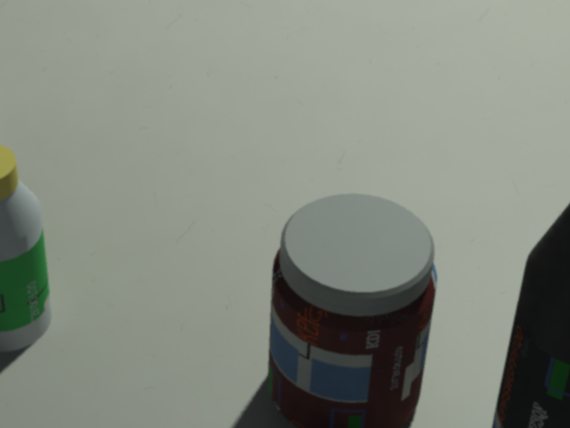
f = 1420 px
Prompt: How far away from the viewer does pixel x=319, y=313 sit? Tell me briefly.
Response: About 0.640 m.

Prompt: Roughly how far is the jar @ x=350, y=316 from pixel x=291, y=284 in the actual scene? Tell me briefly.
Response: I'd say 0.031 m.

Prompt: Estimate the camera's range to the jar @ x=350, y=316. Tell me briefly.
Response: About 0.637 m from the camera.

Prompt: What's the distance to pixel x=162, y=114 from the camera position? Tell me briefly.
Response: That's 0.886 m.

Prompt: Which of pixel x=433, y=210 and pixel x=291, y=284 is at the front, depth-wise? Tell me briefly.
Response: Pixel x=291, y=284, it seems.

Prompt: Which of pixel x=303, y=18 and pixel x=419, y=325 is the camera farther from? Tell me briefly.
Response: Pixel x=303, y=18 sits farther back.

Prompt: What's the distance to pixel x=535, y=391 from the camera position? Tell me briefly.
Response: The camera is 0.603 m from pixel x=535, y=391.

